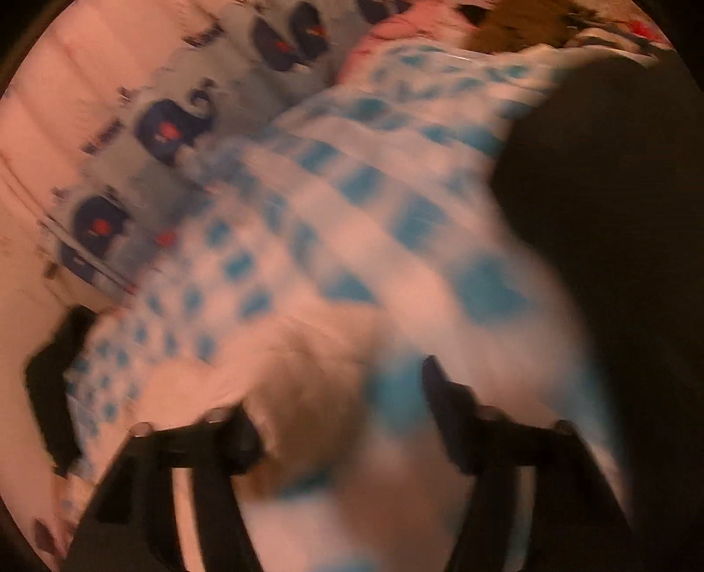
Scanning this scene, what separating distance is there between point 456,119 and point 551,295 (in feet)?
0.836

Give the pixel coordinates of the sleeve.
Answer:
[306,386]

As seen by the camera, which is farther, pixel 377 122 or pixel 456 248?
pixel 377 122

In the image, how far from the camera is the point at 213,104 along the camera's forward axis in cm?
52.7

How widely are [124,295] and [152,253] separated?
17.6 centimetres

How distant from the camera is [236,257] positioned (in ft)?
1.291

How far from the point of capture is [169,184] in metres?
0.612

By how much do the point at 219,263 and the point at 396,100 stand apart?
397 millimetres

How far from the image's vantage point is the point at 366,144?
32.9 cm

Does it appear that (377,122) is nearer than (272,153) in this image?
Yes

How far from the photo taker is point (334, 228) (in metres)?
0.285

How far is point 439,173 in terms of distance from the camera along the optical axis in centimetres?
24.2

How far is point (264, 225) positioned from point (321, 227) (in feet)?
0.442

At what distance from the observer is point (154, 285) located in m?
0.478

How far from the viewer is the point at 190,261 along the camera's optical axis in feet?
1.469

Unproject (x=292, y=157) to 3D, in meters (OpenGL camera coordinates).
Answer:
(-0.102, 0.224, -0.392)

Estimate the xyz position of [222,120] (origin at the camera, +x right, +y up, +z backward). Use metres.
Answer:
(-0.360, 0.475, -0.563)

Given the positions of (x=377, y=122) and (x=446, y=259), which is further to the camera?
(x=377, y=122)
